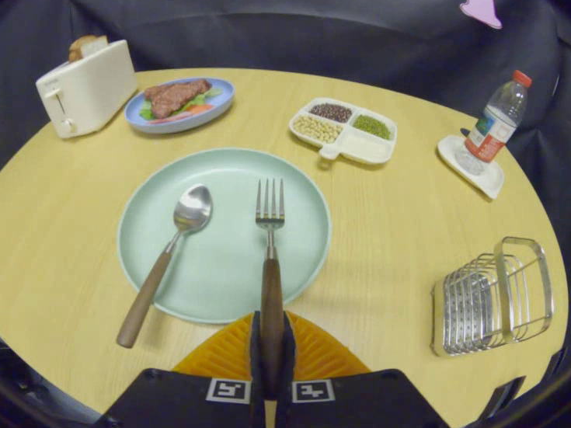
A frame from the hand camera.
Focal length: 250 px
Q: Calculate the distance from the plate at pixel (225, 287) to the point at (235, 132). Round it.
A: approximately 27cm
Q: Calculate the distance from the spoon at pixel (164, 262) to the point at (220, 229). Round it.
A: approximately 7cm
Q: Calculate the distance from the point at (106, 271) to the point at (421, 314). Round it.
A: approximately 34cm
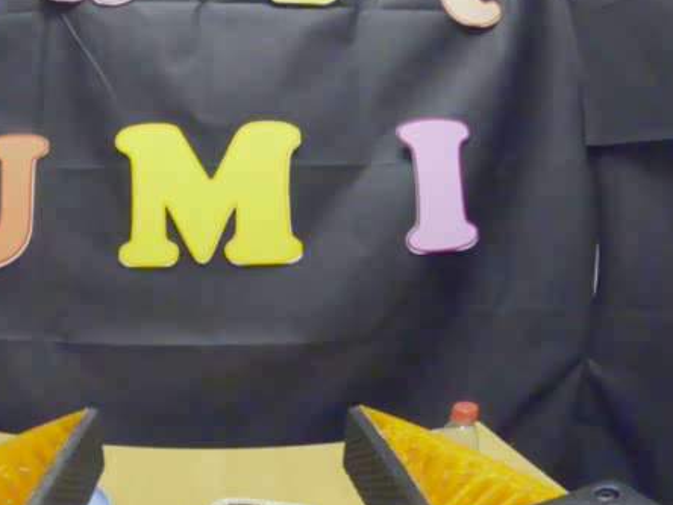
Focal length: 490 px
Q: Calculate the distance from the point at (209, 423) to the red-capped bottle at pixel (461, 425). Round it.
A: approximately 57cm
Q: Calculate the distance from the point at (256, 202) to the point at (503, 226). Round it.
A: approximately 56cm
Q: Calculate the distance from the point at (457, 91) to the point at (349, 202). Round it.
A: approximately 40cm
